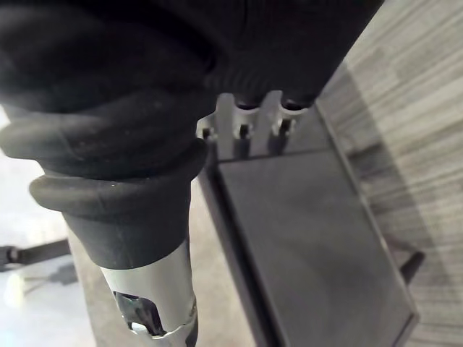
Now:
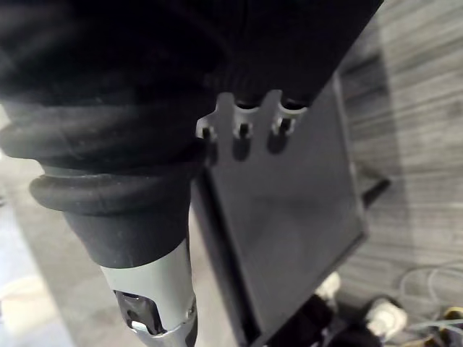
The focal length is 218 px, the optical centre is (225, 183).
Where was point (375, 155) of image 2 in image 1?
[400, 228]
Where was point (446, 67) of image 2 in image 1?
[446, 147]
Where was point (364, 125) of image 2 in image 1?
[382, 200]
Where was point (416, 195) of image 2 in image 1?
[455, 268]
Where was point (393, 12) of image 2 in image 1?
[384, 109]
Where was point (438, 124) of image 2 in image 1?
[454, 197]
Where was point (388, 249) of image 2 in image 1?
[441, 332]
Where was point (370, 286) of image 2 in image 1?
out of view
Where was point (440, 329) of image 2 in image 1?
out of view
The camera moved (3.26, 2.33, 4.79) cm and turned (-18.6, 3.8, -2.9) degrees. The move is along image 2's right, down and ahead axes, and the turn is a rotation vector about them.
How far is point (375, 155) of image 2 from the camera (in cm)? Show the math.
In image 1: (400, 228)
Lens distortion: small
Corrected for the turn = (400, 228) rotated by (18.6, -3.8, 2.9) degrees = (374, 164)
Parallax in y = 164 - 155 = 9 px, too small to triangulate
Estimated depth ≈ 63.1 cm
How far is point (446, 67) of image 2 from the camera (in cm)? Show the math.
In image 1: (446, 147)
Lens distortion: too large to triangulate
Estimated depth ≈ 45.3 cm
